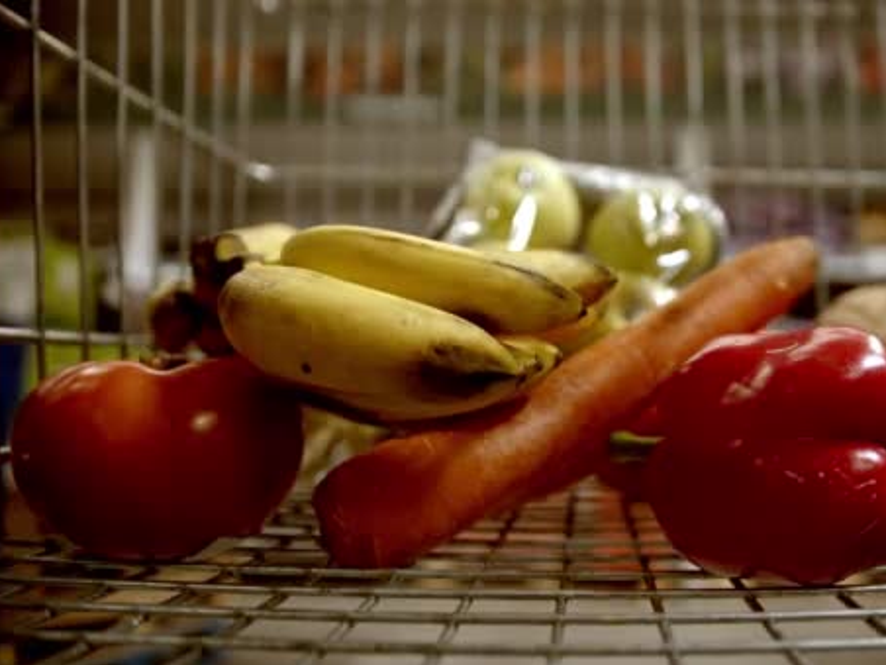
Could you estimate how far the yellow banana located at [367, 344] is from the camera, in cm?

Relative to the camera, the yellow banana located at [367, 344] sits at a depth of 35.6 cm.

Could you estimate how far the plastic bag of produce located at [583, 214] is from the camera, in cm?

Relative to the camera, the plastic bag of produce located at [583, 214] sits at a depth of 68.0 cm.

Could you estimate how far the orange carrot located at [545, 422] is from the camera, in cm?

Relative to the camera, the orange carrot located at [545, 422] sits at a depth of 42.1 cm.

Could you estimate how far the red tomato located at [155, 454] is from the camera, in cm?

Relative to the camera, the red tomato located at [155, 454] sits at a depth of 37.9 cm.

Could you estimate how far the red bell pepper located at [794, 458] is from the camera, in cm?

Relative to the camera, the red bell pepper located at [794, 458] sits at a depth of 37.7 cm.

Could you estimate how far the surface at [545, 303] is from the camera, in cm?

Relative to the camera, the surface at [545, 303] sits at a depth of 38.8 cm.

